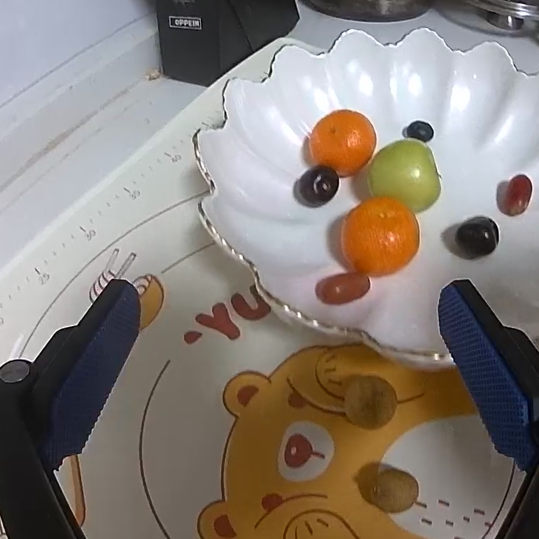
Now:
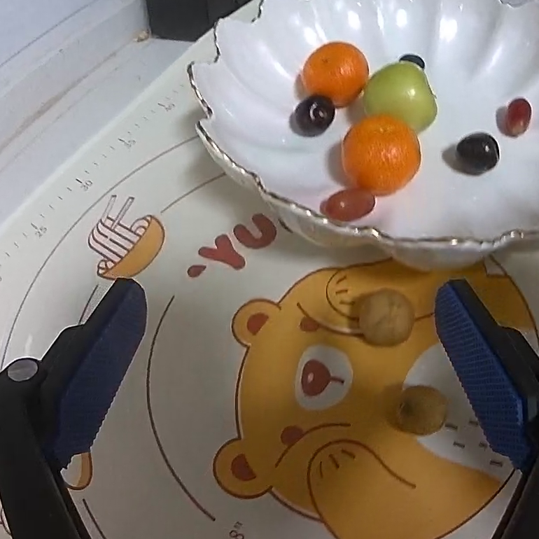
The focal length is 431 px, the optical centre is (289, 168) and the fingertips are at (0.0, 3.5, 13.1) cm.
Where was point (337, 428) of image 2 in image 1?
[315, 498]
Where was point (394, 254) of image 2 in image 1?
[379, 352]
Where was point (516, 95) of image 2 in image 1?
[520, 171]
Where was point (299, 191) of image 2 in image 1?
[297, 269]
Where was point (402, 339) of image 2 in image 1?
[382, 422]
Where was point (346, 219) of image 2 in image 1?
[339, 303]
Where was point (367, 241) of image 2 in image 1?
[354, 340]
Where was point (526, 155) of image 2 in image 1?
[522, 238]
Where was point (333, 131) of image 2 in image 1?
[336, 203]
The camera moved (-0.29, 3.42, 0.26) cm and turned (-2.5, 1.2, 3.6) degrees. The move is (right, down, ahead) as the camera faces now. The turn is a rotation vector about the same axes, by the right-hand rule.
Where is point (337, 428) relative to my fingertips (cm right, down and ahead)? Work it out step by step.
Same point in image 1: (315, 498)
Lens distortion: too large to triangulate
Estimated depth ≈ 16.5 cm
Right of the camera ≈ 2.2 cm
Down from the camera ≈ 11.5 cm
From the fingertips = (right, down, depth) - fingertips = (2.2, 11.5, 16.5) - (0.0, 3.5, 13.1) = (2.2, 8.0, 3.4) cm
Between the fingers? no
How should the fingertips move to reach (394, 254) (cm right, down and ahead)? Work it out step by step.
Same point in image 1: (379, 352)
Lens distortion: too large to triangulate
Estimated depth ≈ 17.2 cm
Right of the camera ≈ 4.4 cm
Down from the camera ≈ 3.6 cm
From the fingertips = (right, down, depth) - fingertips = (4.4, 3.6, 17.2) - (0.0, 3.5, 13.1) = (4.4, 0.1, 4.1) cm
Between the fingers? no
